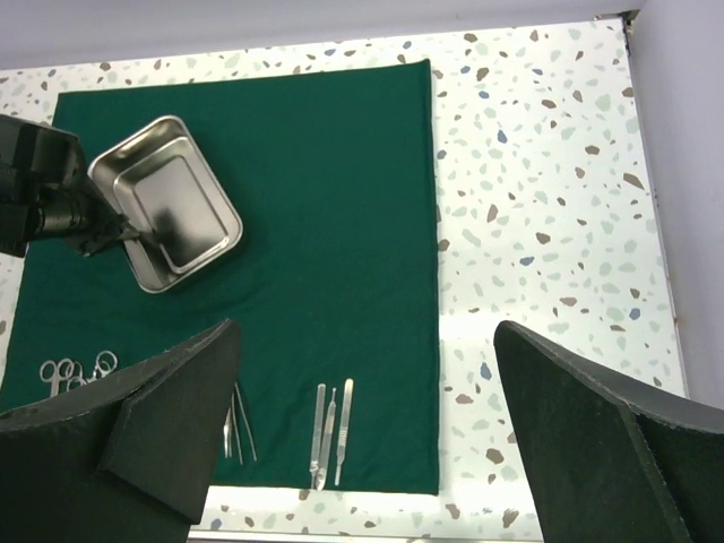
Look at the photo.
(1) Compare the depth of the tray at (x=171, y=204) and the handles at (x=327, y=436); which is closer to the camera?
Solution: the handles
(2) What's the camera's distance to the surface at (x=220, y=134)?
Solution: Around 68.1 cm.
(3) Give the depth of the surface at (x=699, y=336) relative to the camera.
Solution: It's 52.6 cm away.
